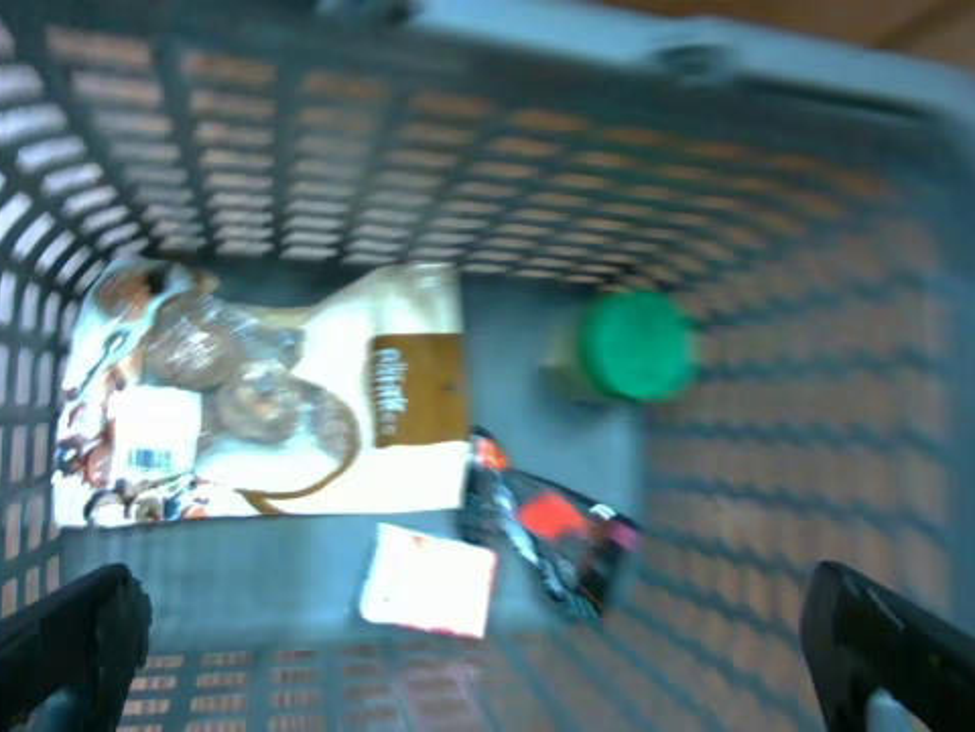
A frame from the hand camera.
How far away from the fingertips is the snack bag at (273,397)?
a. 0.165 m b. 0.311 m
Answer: b
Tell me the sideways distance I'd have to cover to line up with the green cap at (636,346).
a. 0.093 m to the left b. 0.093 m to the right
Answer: b
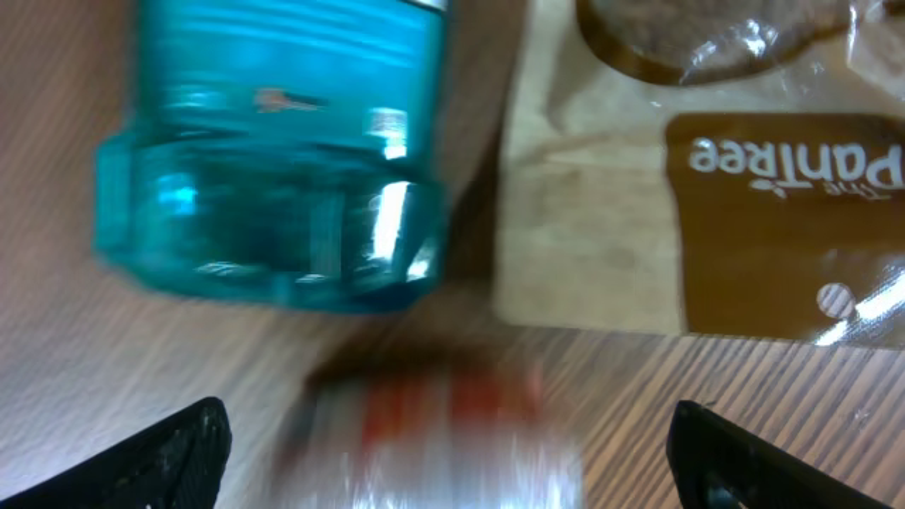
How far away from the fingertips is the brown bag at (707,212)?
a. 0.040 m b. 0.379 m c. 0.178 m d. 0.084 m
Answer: d
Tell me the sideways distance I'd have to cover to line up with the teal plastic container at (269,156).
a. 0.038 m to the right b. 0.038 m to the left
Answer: b
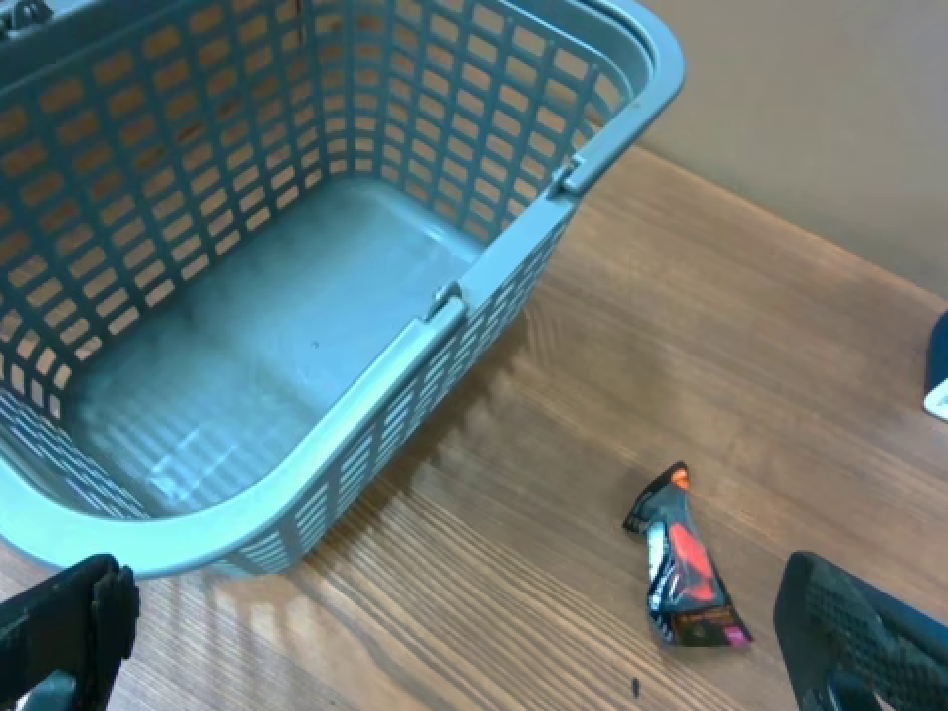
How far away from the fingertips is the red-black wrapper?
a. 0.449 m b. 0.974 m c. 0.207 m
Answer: a
